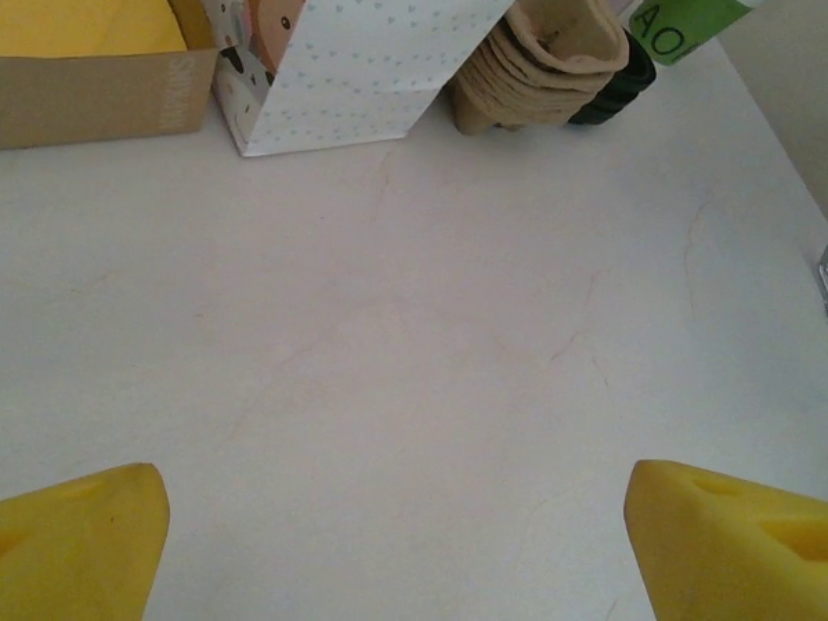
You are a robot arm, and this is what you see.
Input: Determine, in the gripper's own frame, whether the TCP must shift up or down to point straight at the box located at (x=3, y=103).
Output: Up
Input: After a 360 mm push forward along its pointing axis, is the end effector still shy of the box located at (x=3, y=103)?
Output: No
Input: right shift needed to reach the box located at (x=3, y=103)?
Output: No
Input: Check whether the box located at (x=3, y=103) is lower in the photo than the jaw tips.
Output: No
